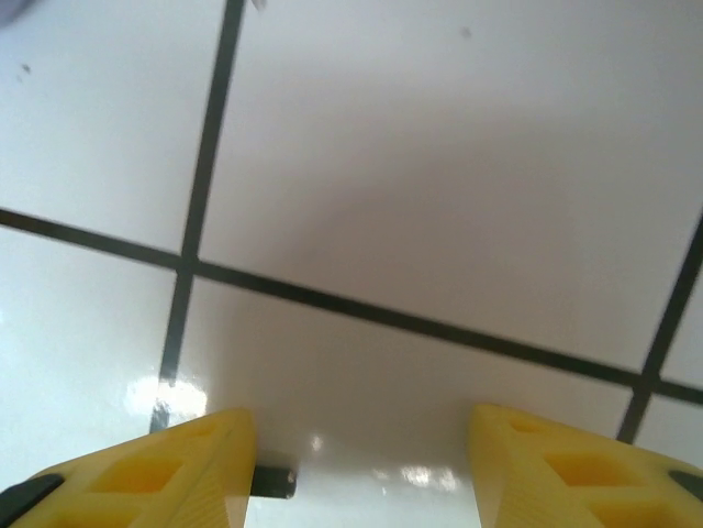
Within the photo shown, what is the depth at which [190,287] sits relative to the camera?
3.67 inches

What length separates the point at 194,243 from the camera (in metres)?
0.092

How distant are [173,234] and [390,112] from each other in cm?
5.2

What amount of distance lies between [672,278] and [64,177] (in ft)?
0.418

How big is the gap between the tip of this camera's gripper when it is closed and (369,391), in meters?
0.008

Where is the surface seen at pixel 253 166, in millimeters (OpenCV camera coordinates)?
(-20, -21, 88)

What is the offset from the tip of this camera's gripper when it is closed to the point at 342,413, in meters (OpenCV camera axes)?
(-0.004, -0.003, 0.002)

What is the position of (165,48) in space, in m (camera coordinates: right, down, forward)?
(-0.037, -0.044, 0.086)

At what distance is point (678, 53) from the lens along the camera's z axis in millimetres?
80

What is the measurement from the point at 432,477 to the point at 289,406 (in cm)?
3.6

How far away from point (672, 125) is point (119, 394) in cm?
12.8

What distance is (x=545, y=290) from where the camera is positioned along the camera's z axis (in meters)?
0.088

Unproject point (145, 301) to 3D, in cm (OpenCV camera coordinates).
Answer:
(-4.5, 0.7, 9.4)

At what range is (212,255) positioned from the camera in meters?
0.092

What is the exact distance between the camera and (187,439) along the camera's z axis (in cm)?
7.5

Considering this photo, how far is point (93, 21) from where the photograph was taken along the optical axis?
0.282 ft

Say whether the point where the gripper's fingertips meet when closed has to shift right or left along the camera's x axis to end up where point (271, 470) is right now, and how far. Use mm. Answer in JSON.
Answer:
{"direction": "left", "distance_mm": 20}

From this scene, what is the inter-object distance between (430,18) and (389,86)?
1.4 centimetres

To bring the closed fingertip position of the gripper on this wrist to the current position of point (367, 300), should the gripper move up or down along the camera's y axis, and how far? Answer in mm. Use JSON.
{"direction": "up", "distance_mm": 28}

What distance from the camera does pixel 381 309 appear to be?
0.091 m

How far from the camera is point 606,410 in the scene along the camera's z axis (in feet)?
0.298
